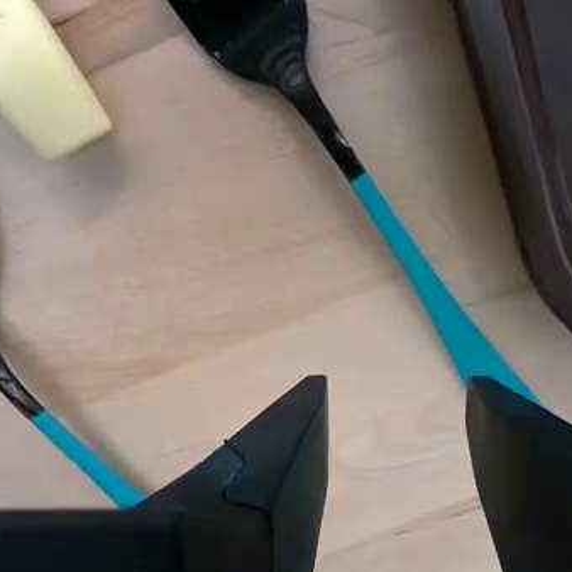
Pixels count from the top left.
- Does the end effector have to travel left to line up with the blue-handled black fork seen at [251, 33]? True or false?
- True.
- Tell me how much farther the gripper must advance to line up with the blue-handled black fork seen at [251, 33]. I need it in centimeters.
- 4.2 centimeters.
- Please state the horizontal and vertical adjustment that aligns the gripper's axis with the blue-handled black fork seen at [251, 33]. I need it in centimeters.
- Left 3.4 centimeters, then up 7.2 centimeters.
